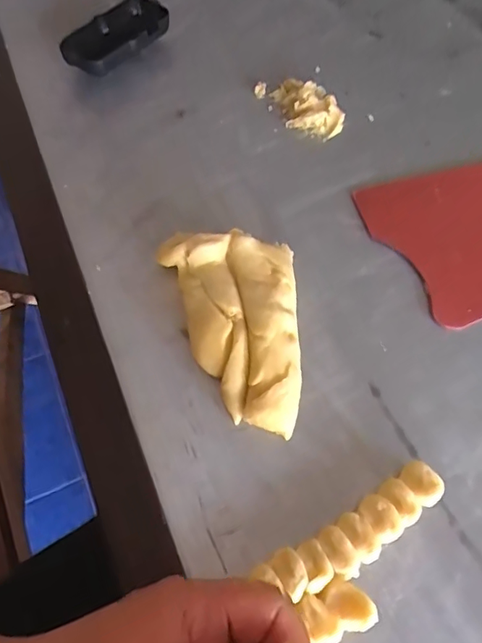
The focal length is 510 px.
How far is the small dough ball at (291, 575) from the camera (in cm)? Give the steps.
Opposite edges: (276, 551), (302, 595)
Actual size ≈ 2.8 cm
Size in pixels = √((302 − 276)² + (595 − 551)²) = 51 px
Distance from the camera = focal length × actual size ÷ size in pixels = 510 × 2.8 ÷ 51 = 28.0 cm
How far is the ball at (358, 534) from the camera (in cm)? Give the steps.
Opposite edges: (344, 513), (376, 560)
Actual size ≈ 3.2 cm
Size in pixels = √((376 − 344)² + (560 − 513)²) = 57 px
Distance from the camera = focal length × actual size ÷ size in pixels = 510 × 3.2 ÷ 57 = 28.6 cm
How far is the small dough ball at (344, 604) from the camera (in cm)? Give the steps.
Opposite edges: (331, 581), (369, 629)
Actual size ≈ 3.2 cm
Size in pixels = √((369 − 331)² + (629 − 581)²) = 61 px
Distance from the camera = focal length × actual size ÷ size in pixels = 510 × 3.2 ÷ 61 = 26.8 cm
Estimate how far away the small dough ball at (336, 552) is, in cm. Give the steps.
Opposite edges: (326, 526), (355, 577)
Actual size ≈ 3.3 cm
Size in pixels = √((355 − 326)² + (577 − 526)²) = 59 px
Distance from the camera = focal length × actual size ÷ size in pixels = 510 × 3.3 ÷ 59 = 28.5 cm
